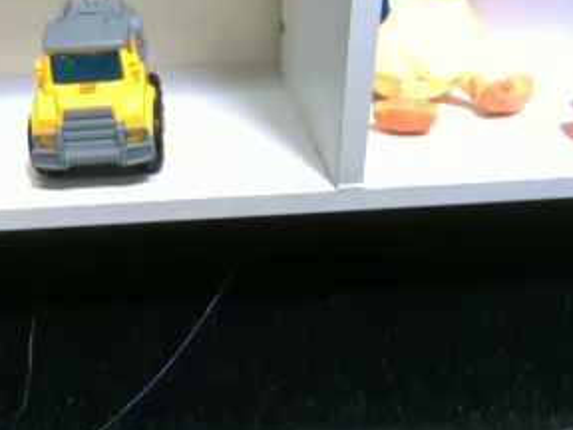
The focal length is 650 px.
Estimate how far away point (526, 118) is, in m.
0.356
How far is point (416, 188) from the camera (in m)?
0.301
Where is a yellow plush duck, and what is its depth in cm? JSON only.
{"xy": [430, 60], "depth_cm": 35.9}
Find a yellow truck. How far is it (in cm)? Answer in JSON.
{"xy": [98, 98], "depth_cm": 28.5}
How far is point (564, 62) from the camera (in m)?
0.429
